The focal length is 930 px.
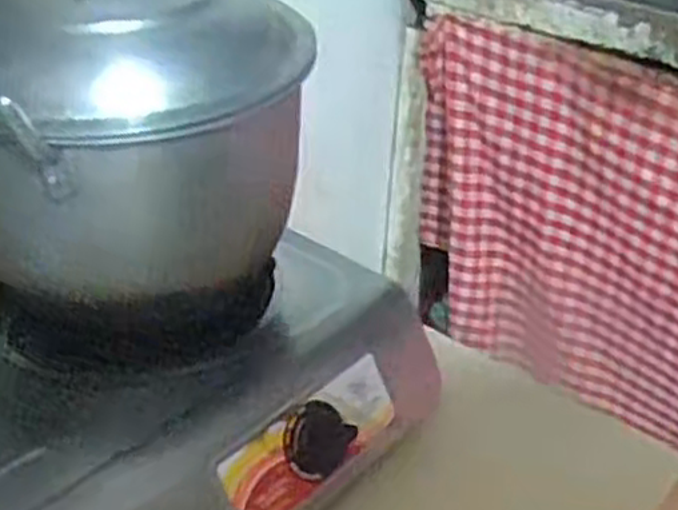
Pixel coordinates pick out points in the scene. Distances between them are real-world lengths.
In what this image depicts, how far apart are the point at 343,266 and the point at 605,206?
0.560 meters

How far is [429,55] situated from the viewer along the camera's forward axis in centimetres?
130.9

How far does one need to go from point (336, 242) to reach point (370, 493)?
798mm

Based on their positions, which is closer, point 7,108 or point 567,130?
point 7,108

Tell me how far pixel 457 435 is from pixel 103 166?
1.267 ft

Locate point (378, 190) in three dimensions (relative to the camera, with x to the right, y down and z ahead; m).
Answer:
(0.062, -0.102, 1.463)

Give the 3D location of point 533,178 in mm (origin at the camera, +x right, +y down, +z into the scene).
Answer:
(274, -108, 1299)

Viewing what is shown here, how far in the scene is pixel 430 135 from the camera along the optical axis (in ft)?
4.580

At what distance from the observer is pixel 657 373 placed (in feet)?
4.281

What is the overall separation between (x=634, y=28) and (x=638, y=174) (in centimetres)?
19.0

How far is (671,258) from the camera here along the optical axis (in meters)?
1.192

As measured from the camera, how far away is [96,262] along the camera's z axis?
638mm

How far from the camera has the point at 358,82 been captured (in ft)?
4.539

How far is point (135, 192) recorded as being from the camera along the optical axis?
594 mm

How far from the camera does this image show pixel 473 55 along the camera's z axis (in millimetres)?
1261

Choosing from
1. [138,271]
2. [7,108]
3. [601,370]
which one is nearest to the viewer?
[7,108]

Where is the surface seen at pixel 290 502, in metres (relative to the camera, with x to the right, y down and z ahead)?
(-0.036, 0.185, 0.691)

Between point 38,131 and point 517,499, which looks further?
point 517,499

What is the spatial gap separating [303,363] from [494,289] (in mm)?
681

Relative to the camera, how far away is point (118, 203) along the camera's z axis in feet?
1.964

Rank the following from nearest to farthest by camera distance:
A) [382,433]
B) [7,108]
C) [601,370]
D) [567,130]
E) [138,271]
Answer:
[7,108] < [138,271] < [382,433] < [567,130] < [601,370]

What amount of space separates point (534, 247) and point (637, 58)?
1.128ft

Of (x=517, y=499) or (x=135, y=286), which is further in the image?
(x=517, y=499)
